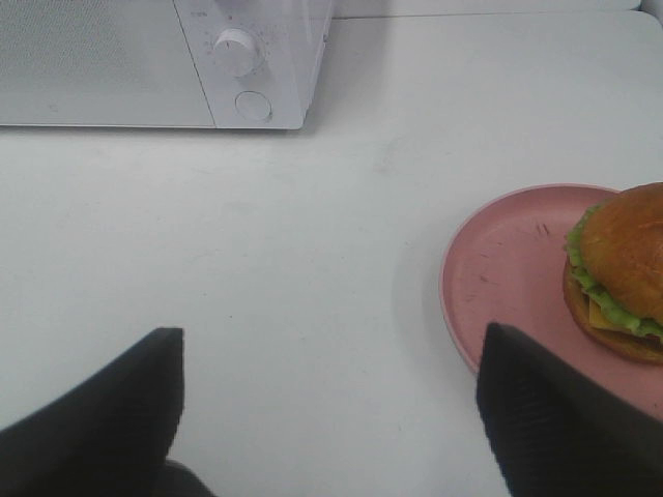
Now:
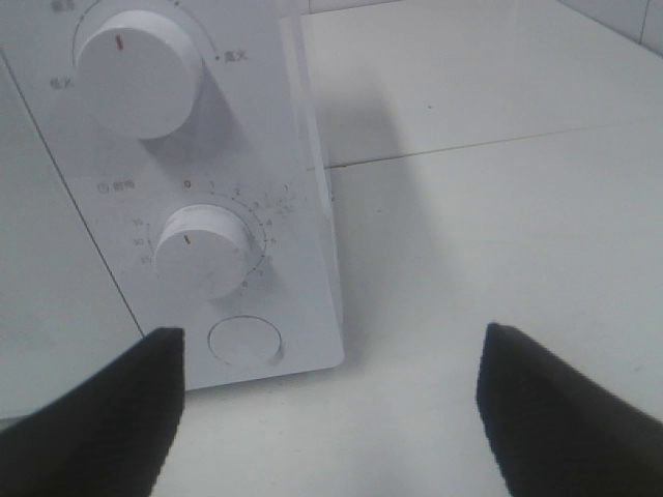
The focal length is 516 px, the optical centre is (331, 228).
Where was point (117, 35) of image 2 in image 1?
out of view
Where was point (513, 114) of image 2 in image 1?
out of view
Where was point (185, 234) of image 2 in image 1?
[227, 42]
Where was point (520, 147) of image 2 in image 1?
[469, 21]
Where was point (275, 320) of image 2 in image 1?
[268, 96]
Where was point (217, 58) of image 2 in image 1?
out of view
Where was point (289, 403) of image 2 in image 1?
[273, 144]
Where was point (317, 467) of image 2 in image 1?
[280, 170]
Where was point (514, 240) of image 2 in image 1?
[428, 83]
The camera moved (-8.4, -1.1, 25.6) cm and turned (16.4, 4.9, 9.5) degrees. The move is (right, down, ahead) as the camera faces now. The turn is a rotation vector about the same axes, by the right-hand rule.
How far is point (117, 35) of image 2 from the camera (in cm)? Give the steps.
Match in image 1: out of view, so can't triangulate
Depth ≈ 15.7 cm
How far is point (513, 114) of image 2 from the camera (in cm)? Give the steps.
Match in image 1: out of view, so can't triangulate
Depth ≈ 52.2 cm
